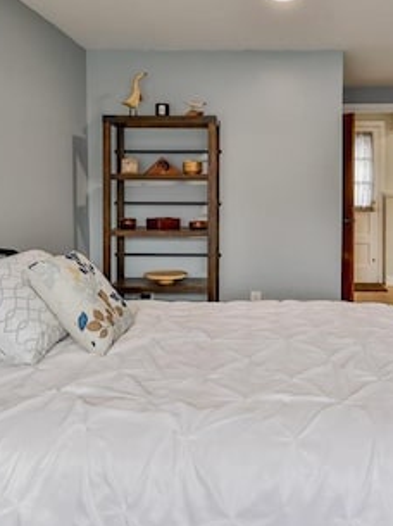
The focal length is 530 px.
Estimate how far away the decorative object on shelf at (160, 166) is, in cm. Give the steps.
Edges: (145, 171), (179, 171)
True size ≈ 25.1 cm
Size in pixels = 179 − 145 = 34 px
Depth = focal length × true size / size in pixels = 530 × 25.1 / 34 = 391.3 cm
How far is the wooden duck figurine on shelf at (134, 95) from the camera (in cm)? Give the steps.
Edges: (145, 71), (129, 113)
True size ≈ 32.0 cm
Size in pixels = √((145 − 129)² + (113 − 71)²) = 45 px
Depth = focal length × true size / size in pixels = 530 × 32.0 / 45 = 376.9 cm
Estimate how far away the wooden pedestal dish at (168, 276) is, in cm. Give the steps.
Edges: (144, 277), (187, 276)
True size ≈ 31.1 cm
Size in pixels = √((187 − 144)² + (277 − 276)²) = 43 px
Depth = focal length × true size / size in pixels = 530 × 31.1 / 43 = 383.3 cm
